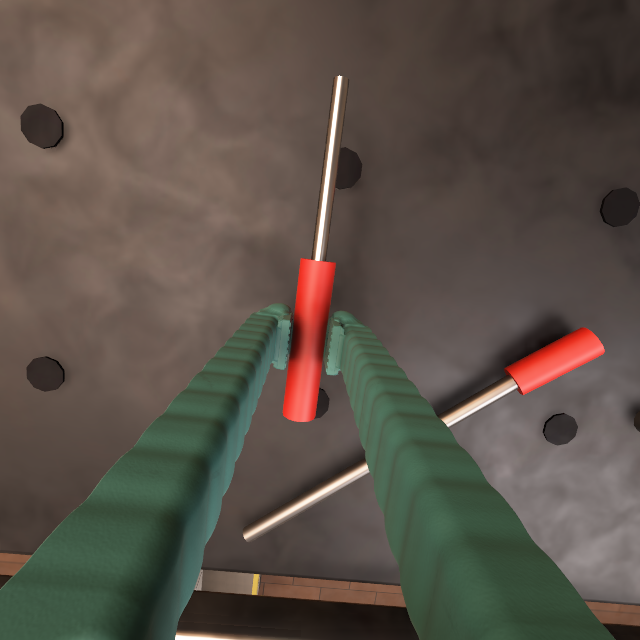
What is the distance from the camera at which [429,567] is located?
0.082 m

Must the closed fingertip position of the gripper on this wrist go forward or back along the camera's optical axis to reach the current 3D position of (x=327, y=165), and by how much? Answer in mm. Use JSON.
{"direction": "back", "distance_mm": 30}

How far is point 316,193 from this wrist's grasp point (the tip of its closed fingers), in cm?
13.6

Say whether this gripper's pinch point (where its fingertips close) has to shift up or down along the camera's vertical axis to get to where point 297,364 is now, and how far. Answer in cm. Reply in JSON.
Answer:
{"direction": "down", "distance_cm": 2.1}

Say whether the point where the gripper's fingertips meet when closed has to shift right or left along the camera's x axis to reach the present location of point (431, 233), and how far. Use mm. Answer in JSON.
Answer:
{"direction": "right", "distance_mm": 115}

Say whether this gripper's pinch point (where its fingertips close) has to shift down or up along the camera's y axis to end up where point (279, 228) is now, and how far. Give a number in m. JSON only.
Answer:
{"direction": "up", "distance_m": 0.100}

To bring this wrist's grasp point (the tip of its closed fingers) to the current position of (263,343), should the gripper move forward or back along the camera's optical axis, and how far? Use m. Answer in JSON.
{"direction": "back", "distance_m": 0.090}

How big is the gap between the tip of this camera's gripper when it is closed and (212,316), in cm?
11.2

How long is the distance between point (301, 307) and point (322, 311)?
17 mm

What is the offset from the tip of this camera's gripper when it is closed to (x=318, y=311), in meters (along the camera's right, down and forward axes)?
(0.008, -0.021, -0.018)

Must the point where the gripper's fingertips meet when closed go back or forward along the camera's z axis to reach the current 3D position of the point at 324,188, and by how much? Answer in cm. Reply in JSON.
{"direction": "back", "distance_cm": 2.7}

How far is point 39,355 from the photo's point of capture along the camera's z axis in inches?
14.24

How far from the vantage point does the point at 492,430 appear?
39.1 centimetres

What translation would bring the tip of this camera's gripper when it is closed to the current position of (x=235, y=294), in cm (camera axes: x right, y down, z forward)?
(-7.2, -3.9, 5.3)

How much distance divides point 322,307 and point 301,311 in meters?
0.017

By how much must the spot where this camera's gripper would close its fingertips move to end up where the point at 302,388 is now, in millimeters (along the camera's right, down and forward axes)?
(-5, 40, -7)

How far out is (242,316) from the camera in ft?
1.181

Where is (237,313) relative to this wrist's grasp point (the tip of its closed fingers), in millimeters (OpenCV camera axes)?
(-71, -21, 57)

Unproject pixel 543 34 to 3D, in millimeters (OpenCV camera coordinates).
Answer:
(193, -247, 320)

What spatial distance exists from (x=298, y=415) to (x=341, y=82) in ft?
0.823
